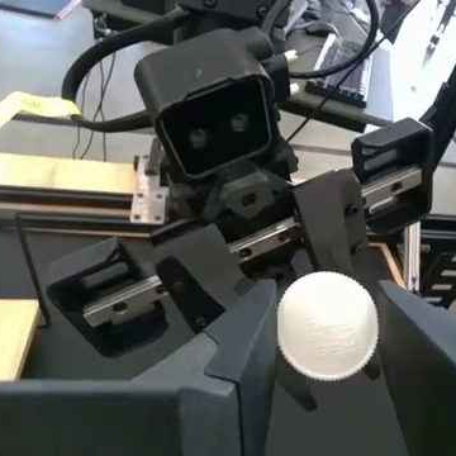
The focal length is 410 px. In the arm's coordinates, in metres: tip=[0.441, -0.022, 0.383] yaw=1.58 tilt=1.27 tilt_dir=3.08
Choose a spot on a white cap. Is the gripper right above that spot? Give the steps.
White cap: pixel (326, 324)
Where the gripper would land: (326, 303)
Offset right in the picture ≈ -0.003 m
Offset up in the picture ≈ -0.013 m
Picture right, in the arm's axes = (cos(yaw), sin(yaw)) = (cos(1.58), sin(1.58)) = (-0.009, 1.000)
Picture up, in the arm's axes = (-sin(yaw), cos(yaw)) = (-1.000, -0.009)
Move = offset right × picture right + offset up × picture up = -0.003 × (-0.009, 1.000) + (-0.013) × (-1.000, -0.009) = (0.013, -0.003) m
New position = tip + move = (0.441, -0.022) + (0.013, -0.003) = (0.454, -0.025) m
Distance to move = √(0.013² + (-0.003)²) = 0.013 m
Lined up (within 0.02 m)? 0.013 < 0.02, so yes
